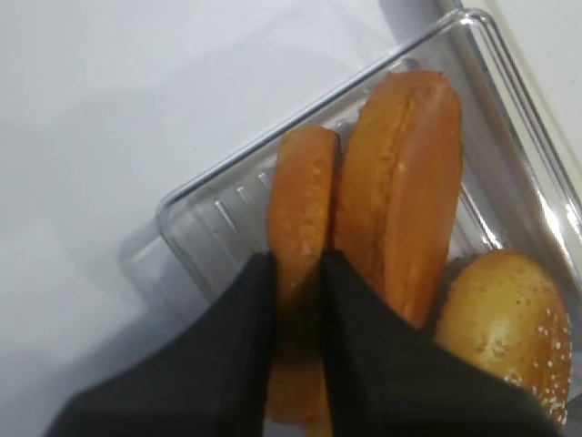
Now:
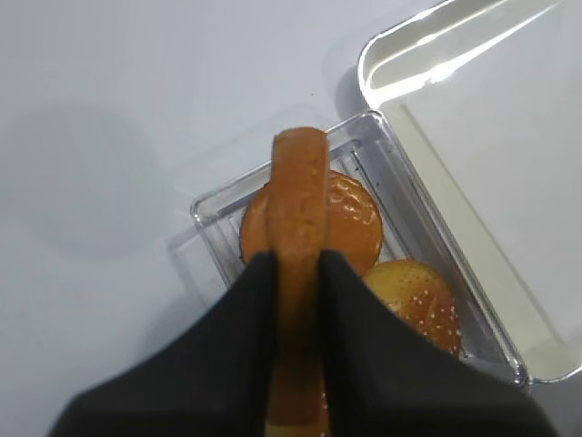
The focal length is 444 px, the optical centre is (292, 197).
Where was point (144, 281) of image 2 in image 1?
[84, 310]
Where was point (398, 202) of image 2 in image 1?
[474, 156]
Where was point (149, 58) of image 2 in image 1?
out of view
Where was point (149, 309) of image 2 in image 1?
[101, 351]
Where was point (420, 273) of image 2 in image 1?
[534, 279]
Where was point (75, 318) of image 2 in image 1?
out of view
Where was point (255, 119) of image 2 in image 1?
[243, 26]
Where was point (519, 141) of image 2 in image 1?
out of view
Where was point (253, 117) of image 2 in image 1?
[238, 23]
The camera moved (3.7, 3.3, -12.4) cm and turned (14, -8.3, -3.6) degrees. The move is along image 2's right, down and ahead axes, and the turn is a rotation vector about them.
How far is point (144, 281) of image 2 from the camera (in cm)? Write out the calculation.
Match in image 1: (84, 310)
Lens distortion: small
Corrected for the turn = (84, 310) rotated by (-14, 8.3, 3.6) degrees = (133, 413)
Disparity in y = 413 − 281 = 132 px
Pixels from centre = 413 − 197 = 216 px
Depth = (focal length × move down − pixels from centre × move ahead) / disparity = (444 × 3.3 − 216 × (-12.4)) / 132 = (1465.2 − (-2678.4)) / 132 = 4143.6 / 132 = 31.4 cm
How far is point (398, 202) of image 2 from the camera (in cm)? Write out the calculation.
Match in image 1: (474, 156)
Lens distortion: small
Corrected for the turn = (474, 156) rotated by (-14, 8.3, 3.6) degrees = (556, 281)
Disparity in x = 556 − 398 = 158 px
Pixels from centre = 556 − 292 = 264 px
Depth = (focal length × move right − pixels from centre × move ahead) / disparity = (444 × 3.7 − 264 × (-12.4)) / 158 = (1642.8 − (-3273.6)) / 158 = 4916.4 / 158 = 31.1 cm
